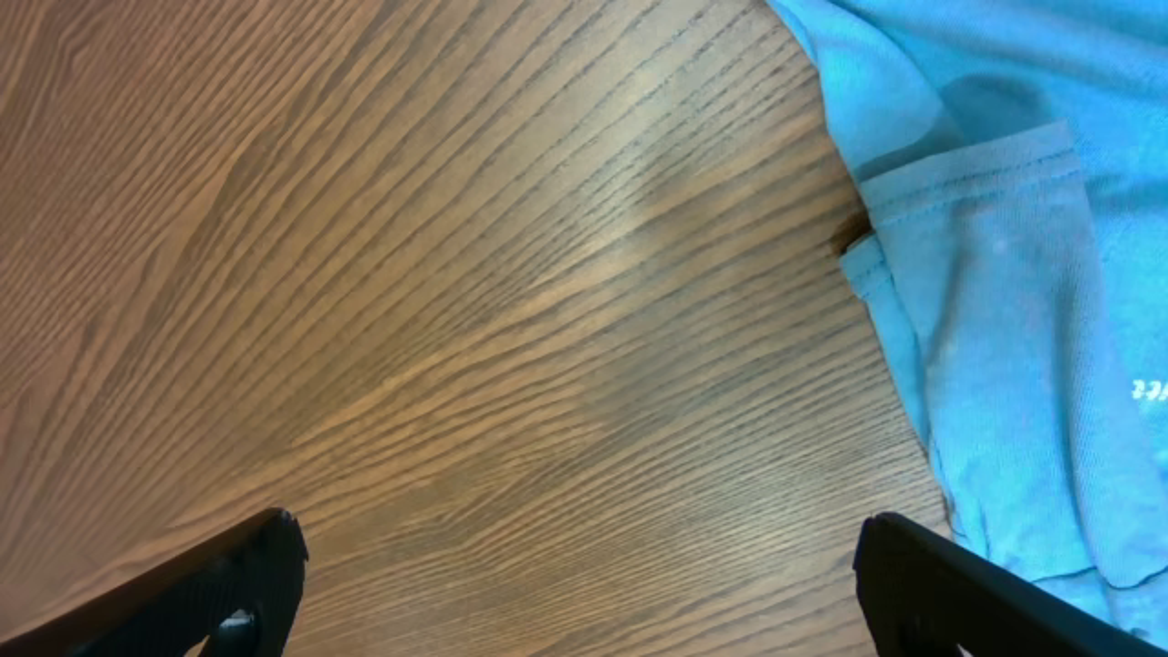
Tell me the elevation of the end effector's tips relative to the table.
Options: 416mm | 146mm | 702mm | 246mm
146mm
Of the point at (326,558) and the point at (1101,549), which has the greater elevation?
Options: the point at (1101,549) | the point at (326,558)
the point at (1101,549)
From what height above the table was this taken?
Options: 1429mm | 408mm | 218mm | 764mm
218mm
